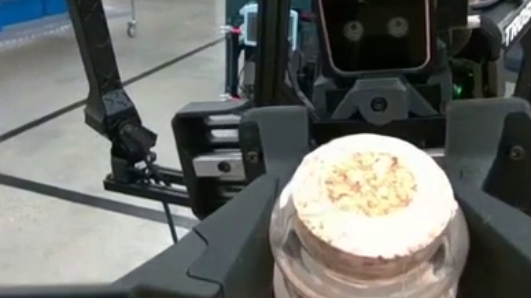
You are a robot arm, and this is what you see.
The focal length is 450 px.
1. how far is the jar near <368, 228> away from the gripper tips
Tell me briefly.
Around 0.033 m, I'd say.
